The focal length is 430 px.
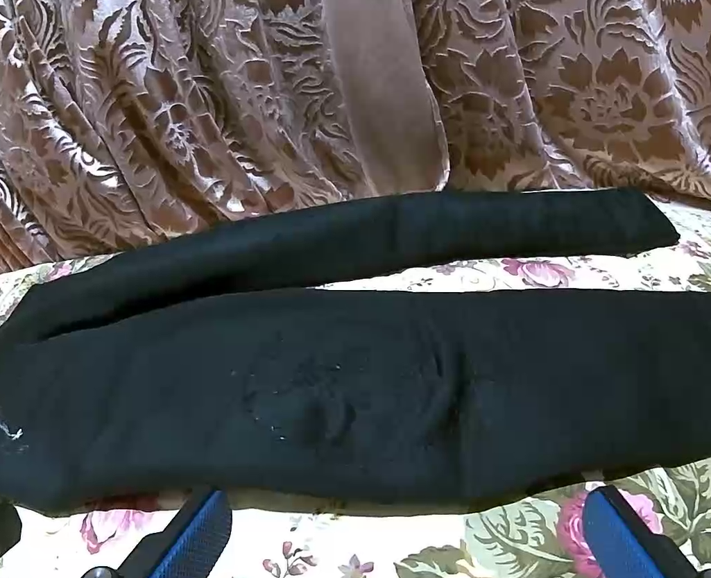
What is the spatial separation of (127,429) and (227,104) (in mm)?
423

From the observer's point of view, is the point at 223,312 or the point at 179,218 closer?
the point at 223,312

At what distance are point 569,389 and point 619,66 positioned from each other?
1.443 ft

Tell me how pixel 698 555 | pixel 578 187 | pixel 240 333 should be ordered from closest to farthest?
pixel 698 555 → pixel 240 333 → pixel 578 187

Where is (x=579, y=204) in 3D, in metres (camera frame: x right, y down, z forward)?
(0.246, -0.104, 0.427)

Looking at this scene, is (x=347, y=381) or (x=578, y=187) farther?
(x=578, y=187)

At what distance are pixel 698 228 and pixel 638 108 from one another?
172 mm

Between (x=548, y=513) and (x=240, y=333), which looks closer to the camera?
(x=548, y=513)

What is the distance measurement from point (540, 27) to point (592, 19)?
0.073m

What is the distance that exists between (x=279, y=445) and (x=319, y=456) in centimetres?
2.4

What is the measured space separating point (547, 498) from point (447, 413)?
0.242 feet

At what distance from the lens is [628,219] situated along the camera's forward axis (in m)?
0.399

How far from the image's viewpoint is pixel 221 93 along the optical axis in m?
0.495

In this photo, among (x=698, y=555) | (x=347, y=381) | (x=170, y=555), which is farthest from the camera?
(x=347, y=381)

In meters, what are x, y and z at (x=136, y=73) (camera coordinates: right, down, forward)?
(-0.284, -0.286, 0.448)

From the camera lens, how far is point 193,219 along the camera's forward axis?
59.6cm

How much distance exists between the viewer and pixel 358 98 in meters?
0.461

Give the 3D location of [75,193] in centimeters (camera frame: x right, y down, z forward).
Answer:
(-41.7, -15.8, 52.8)

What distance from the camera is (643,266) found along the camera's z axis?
1.146 feet

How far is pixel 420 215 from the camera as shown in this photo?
0.404 m

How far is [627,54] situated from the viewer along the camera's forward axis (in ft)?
1.279

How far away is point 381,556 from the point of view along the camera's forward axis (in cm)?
15.9

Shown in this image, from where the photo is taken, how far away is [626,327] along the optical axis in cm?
26.0
